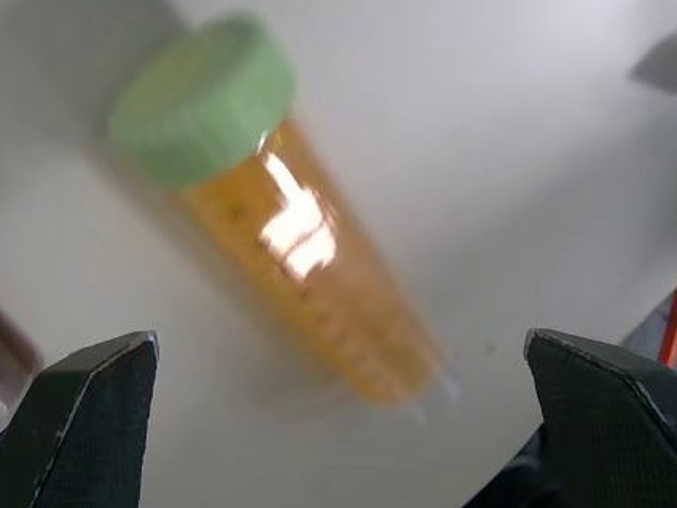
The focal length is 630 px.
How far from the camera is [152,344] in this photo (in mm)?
99

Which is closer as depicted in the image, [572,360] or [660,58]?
[572,360]

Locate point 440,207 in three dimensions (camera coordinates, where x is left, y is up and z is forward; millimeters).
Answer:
(-30, 13, 192)

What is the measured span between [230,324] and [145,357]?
5.8 cm

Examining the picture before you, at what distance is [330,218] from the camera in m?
0.156

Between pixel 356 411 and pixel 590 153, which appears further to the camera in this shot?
pixel 590 153

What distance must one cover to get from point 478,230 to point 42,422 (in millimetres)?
163

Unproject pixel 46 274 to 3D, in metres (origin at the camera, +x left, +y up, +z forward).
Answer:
(0.058, -0.004, 0.122)

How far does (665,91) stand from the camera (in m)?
0.257

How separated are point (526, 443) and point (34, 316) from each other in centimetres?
21.7

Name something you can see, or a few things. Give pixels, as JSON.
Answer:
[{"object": "yellow tube", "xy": [287, 233]}]

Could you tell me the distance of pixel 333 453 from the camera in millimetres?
191

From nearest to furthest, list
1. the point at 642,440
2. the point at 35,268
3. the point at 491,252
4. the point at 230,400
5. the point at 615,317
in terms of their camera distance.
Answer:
the point at 642,440, the point at 35,268, the point at 230,400, the point at 491,252, the point at 615,317

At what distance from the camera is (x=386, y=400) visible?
0.191m

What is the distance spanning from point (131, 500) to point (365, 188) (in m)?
0.107

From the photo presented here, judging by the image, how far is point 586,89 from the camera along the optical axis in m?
0.223

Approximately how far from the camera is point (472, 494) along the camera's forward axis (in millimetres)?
252

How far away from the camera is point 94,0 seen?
0.115m
